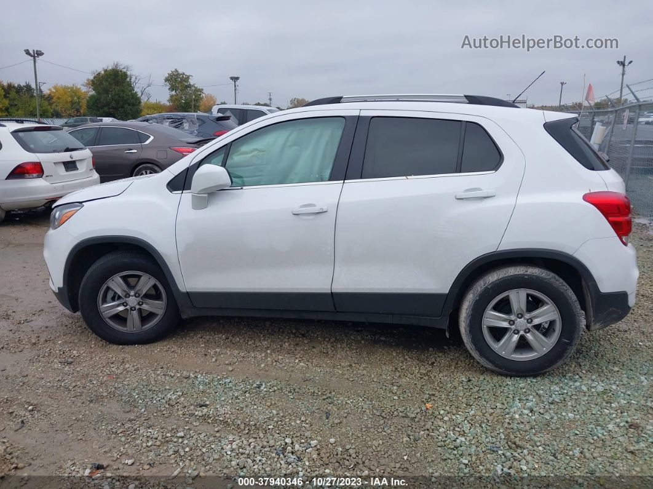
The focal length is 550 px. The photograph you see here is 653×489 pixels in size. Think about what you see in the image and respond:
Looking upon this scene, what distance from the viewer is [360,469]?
9.39 feet

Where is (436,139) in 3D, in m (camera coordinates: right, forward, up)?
(0.76, 3.82, 0.72)

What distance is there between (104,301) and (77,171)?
5473 millimetres

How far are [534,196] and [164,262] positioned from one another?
2.63 m

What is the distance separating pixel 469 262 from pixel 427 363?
34.3 inches

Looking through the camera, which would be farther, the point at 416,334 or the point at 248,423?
the point at 416,334

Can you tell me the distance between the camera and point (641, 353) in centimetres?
409

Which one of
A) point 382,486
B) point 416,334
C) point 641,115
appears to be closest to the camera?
point 382,486

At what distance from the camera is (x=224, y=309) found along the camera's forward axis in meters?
4.20

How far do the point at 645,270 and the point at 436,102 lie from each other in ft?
12.1

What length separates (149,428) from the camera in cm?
322

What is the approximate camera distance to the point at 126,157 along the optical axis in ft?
34.8

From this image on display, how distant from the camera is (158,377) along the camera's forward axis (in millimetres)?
3834

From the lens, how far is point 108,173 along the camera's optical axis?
10.8 metres

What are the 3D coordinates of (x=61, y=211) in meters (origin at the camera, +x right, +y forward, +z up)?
(-2.09, 4.37, 0.26)

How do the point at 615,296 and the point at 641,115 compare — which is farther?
the point at 641,115

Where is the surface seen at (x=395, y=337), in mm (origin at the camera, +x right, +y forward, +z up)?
(557, 4504, -754)

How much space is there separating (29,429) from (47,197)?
608 cm

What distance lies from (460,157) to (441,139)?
0.60 feet

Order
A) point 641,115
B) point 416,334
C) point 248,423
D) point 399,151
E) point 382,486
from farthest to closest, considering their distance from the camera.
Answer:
point 641,115 → point 416,334 → point 399,151 → point 248,423 → point 382,486

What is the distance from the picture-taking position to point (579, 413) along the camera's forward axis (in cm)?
332

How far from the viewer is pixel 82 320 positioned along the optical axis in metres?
4.80
